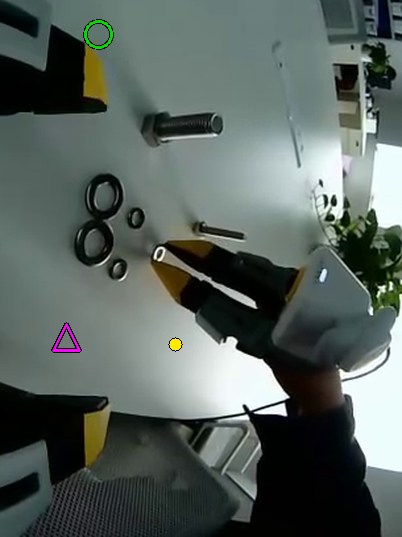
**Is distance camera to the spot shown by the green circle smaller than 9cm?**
No

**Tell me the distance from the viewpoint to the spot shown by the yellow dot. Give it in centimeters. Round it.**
34cm

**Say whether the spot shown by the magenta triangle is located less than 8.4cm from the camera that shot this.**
No

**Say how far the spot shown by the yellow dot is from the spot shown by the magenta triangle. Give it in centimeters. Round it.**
16cm

